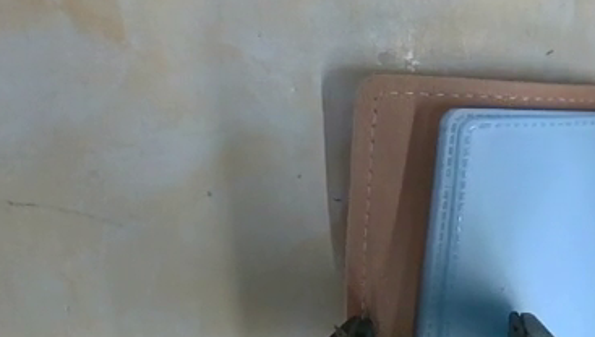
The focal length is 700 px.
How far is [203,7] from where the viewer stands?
0.434ft

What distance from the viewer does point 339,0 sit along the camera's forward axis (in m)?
0.137

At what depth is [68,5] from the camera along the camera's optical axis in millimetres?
128

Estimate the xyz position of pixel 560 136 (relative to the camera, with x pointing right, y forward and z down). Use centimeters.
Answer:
(5.7, 14.5, -0.7)

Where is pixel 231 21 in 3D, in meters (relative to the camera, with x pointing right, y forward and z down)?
(-0.011, 0.134, -0.026)

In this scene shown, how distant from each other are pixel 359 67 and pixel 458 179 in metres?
0.030

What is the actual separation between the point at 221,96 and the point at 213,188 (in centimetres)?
1.7

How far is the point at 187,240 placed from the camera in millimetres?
140

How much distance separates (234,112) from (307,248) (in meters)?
0.031

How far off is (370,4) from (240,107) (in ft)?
0.105

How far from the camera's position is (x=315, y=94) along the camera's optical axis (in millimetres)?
140

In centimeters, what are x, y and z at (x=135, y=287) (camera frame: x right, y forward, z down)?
(-3.0, 13.9, 2.3)

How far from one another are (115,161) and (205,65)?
0.023 m

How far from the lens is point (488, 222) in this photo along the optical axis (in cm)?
14.5

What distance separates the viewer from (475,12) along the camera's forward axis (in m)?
0.144

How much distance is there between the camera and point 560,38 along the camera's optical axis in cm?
14.9

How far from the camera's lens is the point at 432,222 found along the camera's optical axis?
0.143 meters
